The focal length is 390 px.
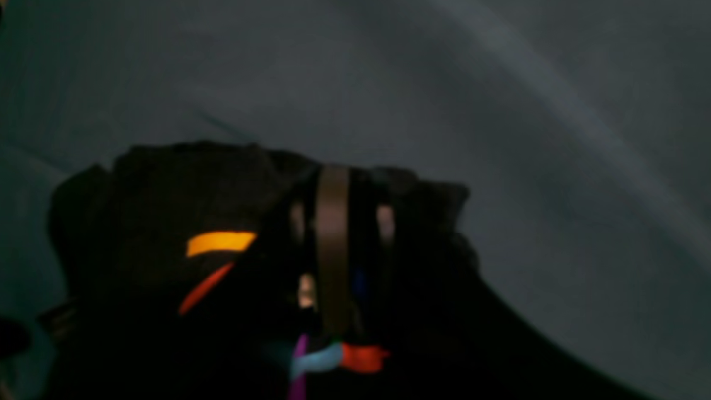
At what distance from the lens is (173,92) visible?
0.228 meters

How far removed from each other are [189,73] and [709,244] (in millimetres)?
236

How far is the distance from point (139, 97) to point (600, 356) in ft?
0.891

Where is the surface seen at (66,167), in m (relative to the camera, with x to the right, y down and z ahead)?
(-0.217, -0.024, 0.289)

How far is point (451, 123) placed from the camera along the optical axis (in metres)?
0.137

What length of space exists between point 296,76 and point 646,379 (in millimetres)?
167

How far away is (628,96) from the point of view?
4.36 inches

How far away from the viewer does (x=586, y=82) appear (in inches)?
4.59

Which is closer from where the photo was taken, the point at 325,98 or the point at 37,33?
the point at 325,98

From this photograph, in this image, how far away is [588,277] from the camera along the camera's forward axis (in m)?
0.110

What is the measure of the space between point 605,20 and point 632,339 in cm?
9.1

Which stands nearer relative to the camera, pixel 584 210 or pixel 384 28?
pixel 584 210

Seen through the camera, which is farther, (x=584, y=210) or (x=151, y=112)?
(x=151, y=112)

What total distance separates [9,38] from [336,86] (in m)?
0.423

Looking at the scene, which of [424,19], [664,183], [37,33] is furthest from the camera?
[37,33]

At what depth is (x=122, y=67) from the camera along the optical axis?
264mm

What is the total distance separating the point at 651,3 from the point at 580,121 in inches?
1.44

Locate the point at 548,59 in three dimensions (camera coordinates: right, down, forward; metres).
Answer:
(0.060, -0.044, 0.123)

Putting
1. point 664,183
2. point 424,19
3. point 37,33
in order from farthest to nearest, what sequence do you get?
1. point 37,33
2. point 424,19
3. point 664,183

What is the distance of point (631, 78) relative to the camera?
4.37 inches

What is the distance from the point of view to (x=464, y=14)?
139mm

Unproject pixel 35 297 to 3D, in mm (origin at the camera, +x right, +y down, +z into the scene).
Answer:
(-245, 75, 289)

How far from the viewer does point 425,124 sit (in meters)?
0.142
